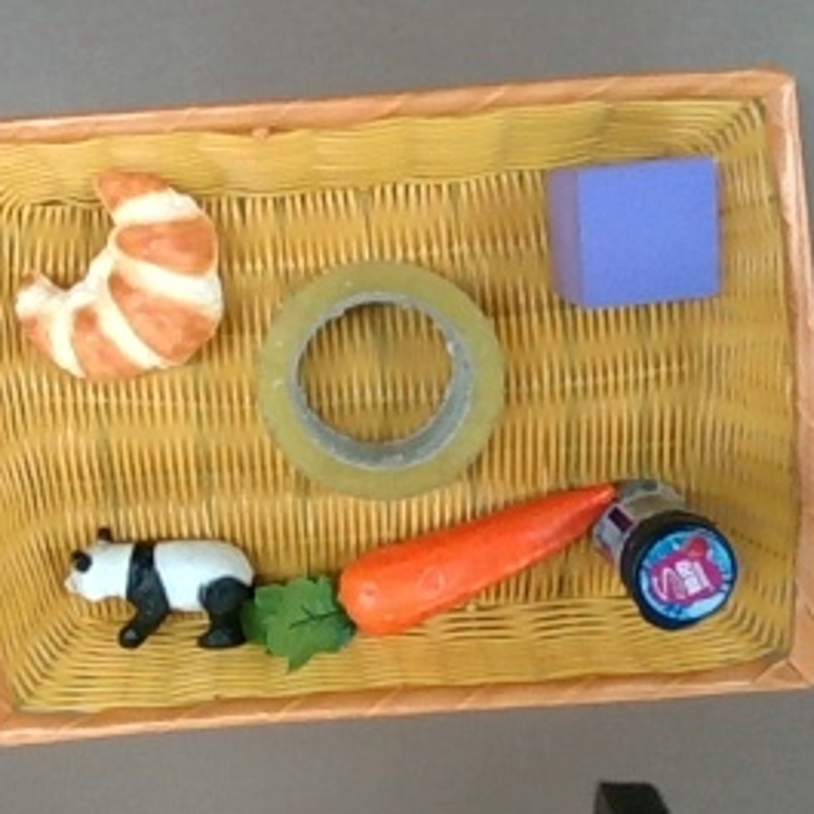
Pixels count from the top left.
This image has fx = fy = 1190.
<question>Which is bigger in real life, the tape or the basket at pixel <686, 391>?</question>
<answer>the basket</answer>
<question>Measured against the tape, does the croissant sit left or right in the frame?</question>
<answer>left</answer>
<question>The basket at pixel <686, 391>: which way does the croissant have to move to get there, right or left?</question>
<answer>right</answer>
